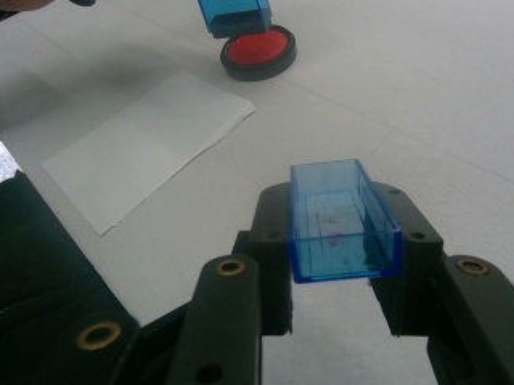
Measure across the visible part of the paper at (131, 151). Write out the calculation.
Actual size: about 14.4 cm
Edge pixels: (72, 200), (212, 87)
Apparent size = sqrt((212 - 72)^2 + (200 - 87)^2) = 180 px
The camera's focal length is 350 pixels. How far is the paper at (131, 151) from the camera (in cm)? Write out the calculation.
Distance = focal length * actual size / apparent size = 350 * 14.4 / 180 = 28.0 cm
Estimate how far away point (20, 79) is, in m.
0.374
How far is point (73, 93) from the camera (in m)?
0.340
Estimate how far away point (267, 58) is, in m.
0.299
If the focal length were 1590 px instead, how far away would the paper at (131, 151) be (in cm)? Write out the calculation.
Distance = focal length * actual size / apparent size = 1590 * 14.4 / 180 = 127.2 cm
